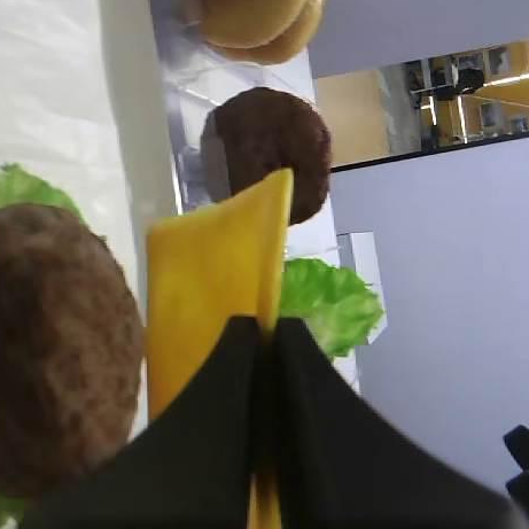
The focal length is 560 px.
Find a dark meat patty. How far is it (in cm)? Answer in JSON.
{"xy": [29, 328], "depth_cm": 16.5}
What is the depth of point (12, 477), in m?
0.156
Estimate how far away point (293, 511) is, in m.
0.081
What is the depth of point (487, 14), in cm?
88.2
